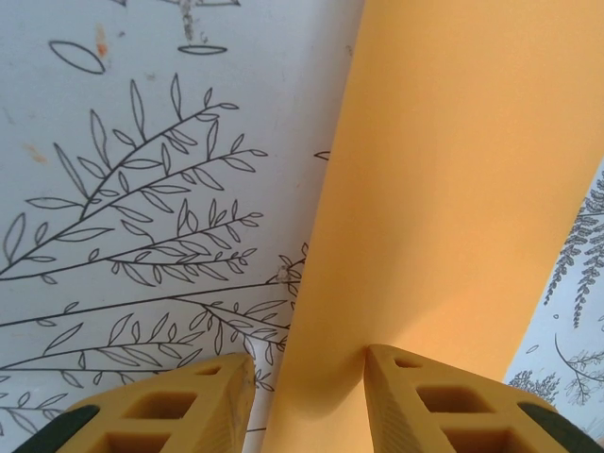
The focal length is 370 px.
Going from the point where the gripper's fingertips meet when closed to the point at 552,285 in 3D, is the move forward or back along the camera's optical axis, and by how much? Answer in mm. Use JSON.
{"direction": "forward", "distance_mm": 33}

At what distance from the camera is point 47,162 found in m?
0.061

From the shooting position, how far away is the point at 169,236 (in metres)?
0.072

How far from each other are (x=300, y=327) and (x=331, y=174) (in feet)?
0.128

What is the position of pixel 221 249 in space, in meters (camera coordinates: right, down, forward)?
(-0.016, 0.005, 0.077)

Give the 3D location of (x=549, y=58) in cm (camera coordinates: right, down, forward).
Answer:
(6.3, -4.2, 9.2)

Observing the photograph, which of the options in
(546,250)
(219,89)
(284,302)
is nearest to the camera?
(219,89)

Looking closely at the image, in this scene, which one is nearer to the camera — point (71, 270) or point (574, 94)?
point (71, 270)

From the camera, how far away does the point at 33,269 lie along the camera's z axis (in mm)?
66

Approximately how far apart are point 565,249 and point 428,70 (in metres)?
0.084

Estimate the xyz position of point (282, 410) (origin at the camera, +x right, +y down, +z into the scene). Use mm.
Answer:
(-4, 50, 100)

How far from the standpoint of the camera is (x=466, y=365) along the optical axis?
0.123 m

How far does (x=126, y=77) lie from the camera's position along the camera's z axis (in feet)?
0.197

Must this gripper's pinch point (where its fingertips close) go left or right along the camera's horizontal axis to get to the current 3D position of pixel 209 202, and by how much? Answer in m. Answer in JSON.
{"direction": "left", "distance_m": 0.019}

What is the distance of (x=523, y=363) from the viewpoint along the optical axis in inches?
5.48

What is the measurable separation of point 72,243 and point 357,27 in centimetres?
6.6

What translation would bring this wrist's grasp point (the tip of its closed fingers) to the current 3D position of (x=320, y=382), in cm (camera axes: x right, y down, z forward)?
(0.4, 0.7, 0.6)

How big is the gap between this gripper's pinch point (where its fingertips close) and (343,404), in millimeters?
23

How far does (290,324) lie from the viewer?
0.301 ft

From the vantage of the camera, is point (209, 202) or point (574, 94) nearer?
point (209, 202)

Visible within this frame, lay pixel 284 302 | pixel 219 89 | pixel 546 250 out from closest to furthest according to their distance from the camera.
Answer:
1. pixel 219 89
2. pixel 284 302
3. pixel 546 250

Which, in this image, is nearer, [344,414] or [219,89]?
[219,89]

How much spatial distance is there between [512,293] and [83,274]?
122 mm

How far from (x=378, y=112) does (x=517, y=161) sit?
48mm

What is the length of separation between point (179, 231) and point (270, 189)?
0.020m

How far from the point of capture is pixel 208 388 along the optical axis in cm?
7.0

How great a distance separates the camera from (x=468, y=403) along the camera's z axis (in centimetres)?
7.0
